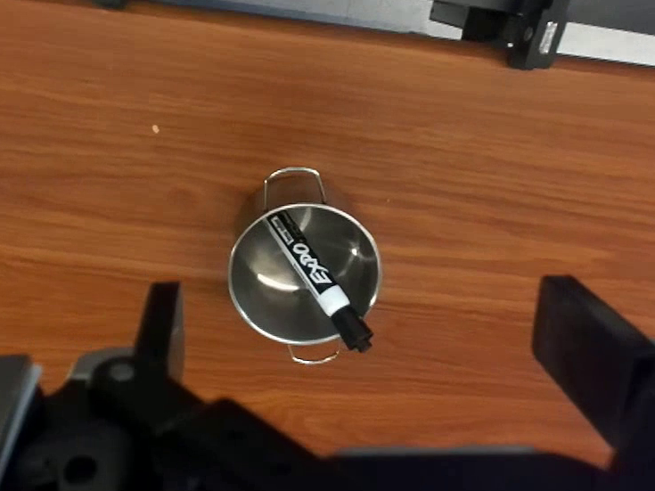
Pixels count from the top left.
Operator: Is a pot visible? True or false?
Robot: true
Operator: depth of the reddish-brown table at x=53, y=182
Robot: about 44.0 cm
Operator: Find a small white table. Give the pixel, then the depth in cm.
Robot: I can't find the small white table in this picture.
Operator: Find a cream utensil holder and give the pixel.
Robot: I don't see a cream utensil holder.
